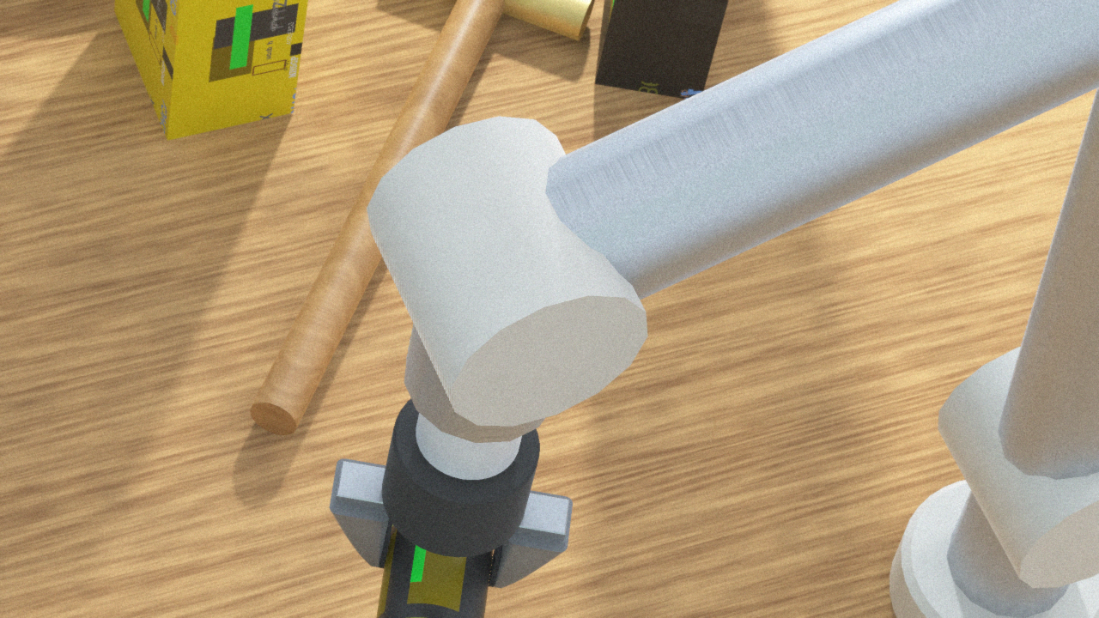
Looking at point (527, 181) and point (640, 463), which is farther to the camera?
point (640, 463)

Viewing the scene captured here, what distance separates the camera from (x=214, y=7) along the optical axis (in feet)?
6.007

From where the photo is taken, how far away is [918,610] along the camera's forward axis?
1.771 meters

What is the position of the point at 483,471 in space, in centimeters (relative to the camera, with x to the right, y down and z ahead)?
(-2.6, 6.5, 145.8)

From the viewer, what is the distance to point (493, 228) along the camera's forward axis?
1.350 m

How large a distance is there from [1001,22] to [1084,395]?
0.293 metres

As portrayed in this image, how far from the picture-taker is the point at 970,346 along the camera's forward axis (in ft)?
6.245

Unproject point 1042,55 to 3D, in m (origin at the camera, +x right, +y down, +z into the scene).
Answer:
(0.183, -0.094, 1.363)

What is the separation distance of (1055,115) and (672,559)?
14.63 inches

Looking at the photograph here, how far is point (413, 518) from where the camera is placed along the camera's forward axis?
1479 mm

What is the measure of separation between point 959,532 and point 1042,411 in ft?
0.474

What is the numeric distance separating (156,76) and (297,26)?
8.3 cm

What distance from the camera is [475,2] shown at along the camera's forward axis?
1.958 meters

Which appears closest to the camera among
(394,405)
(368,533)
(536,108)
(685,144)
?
(685,144)

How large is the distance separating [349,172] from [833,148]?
59.0 centimetres

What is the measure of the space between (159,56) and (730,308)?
32.0cm

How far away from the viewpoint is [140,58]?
6.304 ft

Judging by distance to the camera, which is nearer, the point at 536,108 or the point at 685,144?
the point at 685,144

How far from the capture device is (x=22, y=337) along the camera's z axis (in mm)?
1825

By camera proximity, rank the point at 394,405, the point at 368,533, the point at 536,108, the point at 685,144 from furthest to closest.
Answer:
the point at 536,108, the point at 394,405, the point at 368,533, the point at 685,144

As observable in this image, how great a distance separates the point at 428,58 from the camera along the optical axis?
76.34 inches

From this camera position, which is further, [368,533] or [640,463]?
[640,463]

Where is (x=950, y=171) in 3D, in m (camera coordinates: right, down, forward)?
(0.215, -0.074, 1.969)
